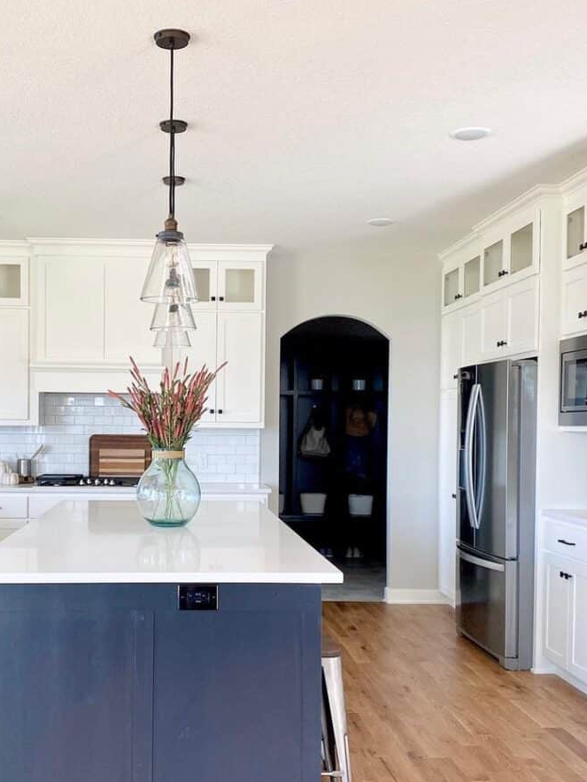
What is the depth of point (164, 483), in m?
3.04
